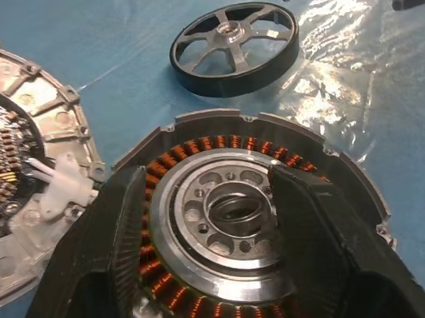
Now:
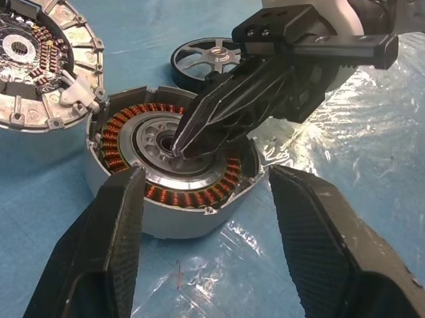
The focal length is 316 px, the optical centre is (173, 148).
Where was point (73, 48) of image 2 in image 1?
[34, 118]
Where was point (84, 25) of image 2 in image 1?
[40, 75]
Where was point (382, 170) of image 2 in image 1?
out of view
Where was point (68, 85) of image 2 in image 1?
[46, 183]
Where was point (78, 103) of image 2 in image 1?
[70, 206]
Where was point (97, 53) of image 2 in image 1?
[73, 109]
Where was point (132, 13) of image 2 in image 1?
[103, 18]
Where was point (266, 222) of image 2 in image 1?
hidden
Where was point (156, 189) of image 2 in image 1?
[245, 316]
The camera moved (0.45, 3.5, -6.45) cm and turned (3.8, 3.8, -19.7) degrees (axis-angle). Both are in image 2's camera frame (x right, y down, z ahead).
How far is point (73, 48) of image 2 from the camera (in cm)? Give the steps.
Same point in image 1: (34, 118)
Lens distortion: small
Corrected for the turn = (34, 118) rotated by (-3.8, -3.8, 19.7) degrees = (25, 88)
Disparity in x = 25 - 73 = -48 px
Pixels from centre = 25 - 173 = -148 px
Depth = (focal length × move right - pixels from centre × move ahead) / disparity = (316 × 0.45 - (-148) × (-6.45)) / (-48) = (142.2 - 954.6) / (-48) = -812.4 / (-48) = 16.9 cm
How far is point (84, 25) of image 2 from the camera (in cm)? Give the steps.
Same point in image 1: (40, 75)
Lens distortion: small
Corrected for the turn = (40, 75) rotated by (-3.8, -3.8, 19.7) degrees = (47, 50)
Disparity in x = 47 - 84 = -37 px
Pixels from centre = 47 - 173 = -126 px
Depth = (focal length × move right - pixels from centre × move ahead) / disparity = (316 × 0.45 - (-126) × (-6.45)) / (-37) = (142.2 - 812.7) / (-37) = -670.5 / (-37) = 18.1 cm
